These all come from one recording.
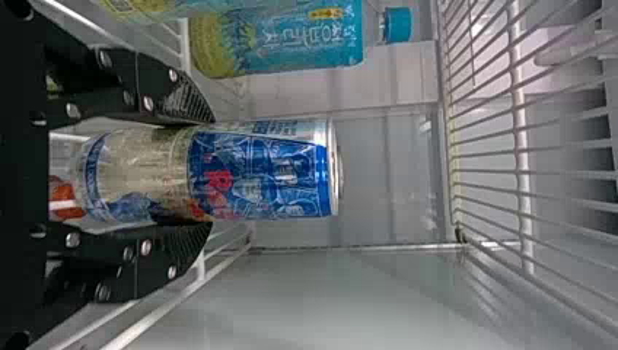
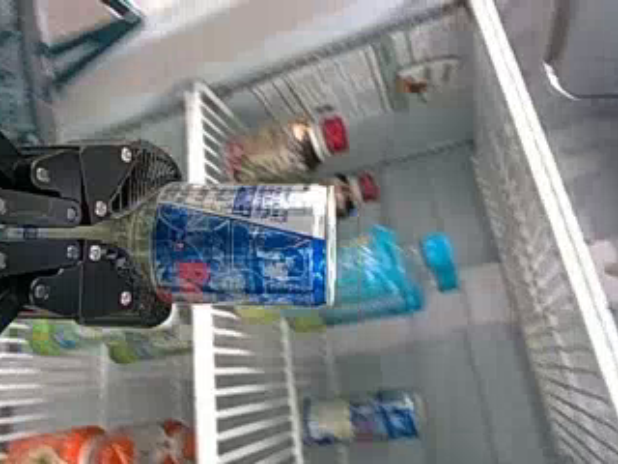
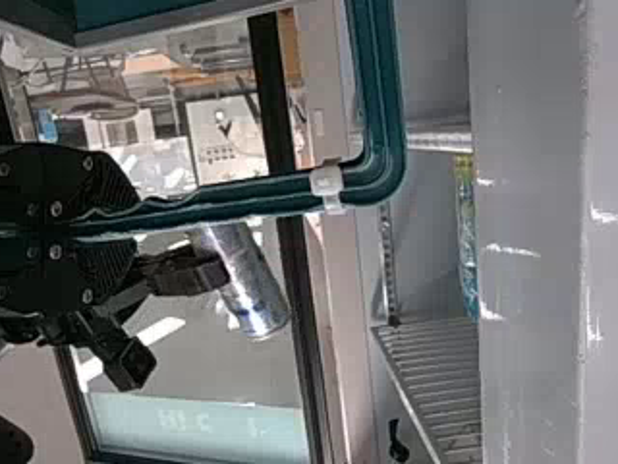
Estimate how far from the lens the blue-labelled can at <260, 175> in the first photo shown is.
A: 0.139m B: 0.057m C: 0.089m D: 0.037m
A
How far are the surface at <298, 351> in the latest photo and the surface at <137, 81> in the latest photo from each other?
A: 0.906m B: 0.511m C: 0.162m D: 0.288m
B
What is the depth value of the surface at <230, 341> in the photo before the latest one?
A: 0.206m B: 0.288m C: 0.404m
C
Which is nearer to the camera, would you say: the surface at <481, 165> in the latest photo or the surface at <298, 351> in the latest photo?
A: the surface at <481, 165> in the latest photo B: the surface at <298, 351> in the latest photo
A
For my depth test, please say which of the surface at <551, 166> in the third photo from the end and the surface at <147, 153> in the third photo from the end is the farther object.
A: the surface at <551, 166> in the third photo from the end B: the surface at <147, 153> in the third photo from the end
A
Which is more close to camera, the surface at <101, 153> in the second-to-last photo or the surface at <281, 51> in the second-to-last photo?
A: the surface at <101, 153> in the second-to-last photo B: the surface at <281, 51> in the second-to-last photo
A
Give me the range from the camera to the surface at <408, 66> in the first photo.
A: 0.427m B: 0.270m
A
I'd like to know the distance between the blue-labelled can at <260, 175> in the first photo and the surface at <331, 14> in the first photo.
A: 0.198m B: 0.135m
A
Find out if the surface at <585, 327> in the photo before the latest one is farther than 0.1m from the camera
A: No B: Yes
B
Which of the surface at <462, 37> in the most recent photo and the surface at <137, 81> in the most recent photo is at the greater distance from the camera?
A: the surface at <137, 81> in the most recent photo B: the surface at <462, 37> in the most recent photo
A
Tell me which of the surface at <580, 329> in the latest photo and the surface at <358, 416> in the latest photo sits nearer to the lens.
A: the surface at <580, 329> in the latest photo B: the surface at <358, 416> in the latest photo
A
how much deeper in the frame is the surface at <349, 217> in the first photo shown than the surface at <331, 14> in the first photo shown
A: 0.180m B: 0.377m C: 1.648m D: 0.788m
A
